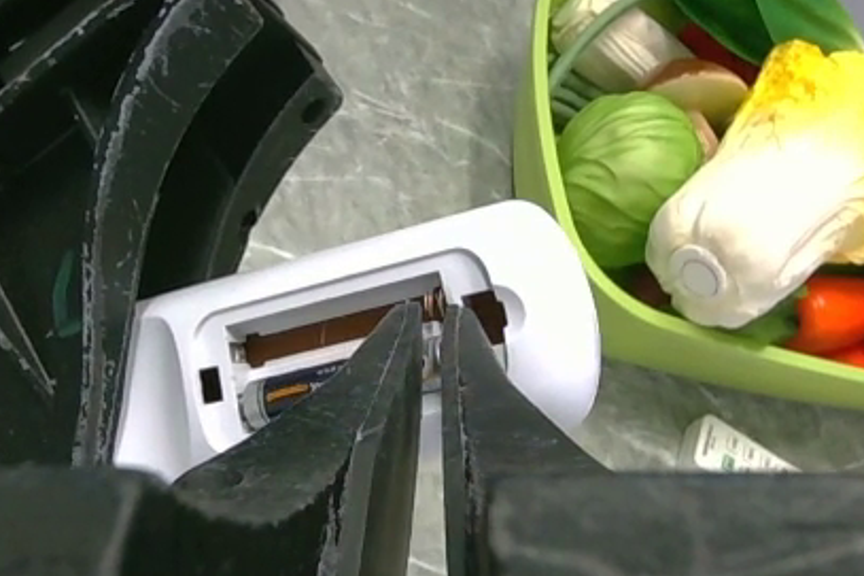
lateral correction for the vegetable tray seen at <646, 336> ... 97 millimeters to the right.
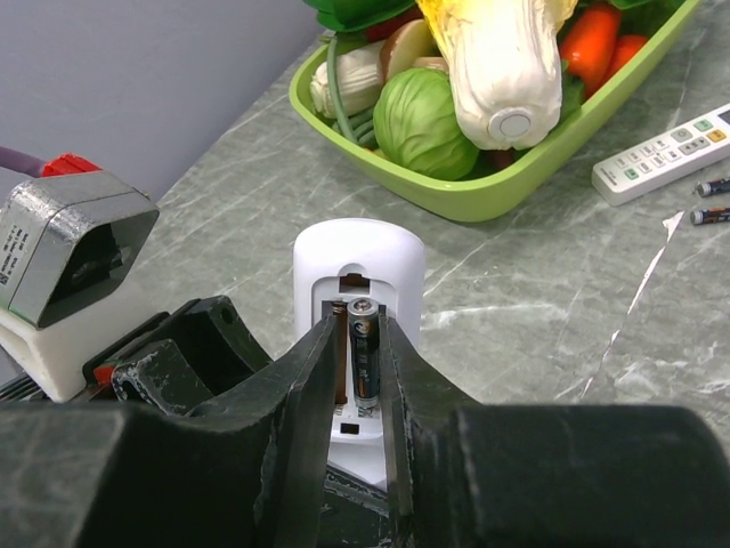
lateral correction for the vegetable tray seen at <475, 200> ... 80 millimeters to the right.
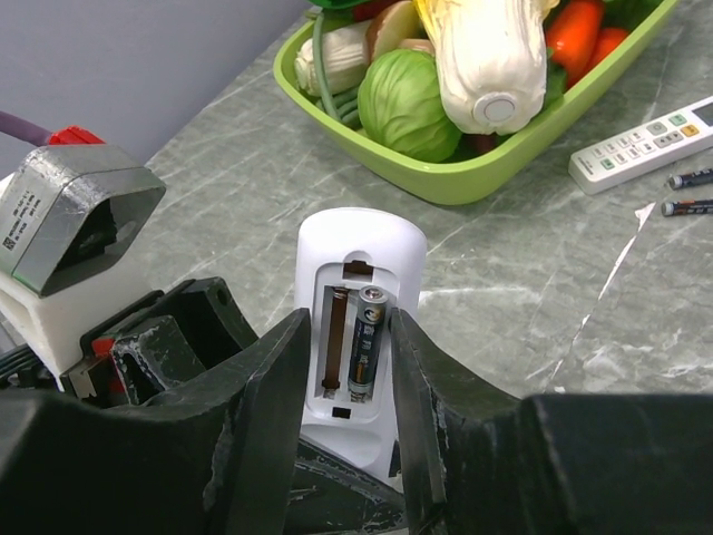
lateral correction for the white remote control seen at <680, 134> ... 257 millimeters to the right.
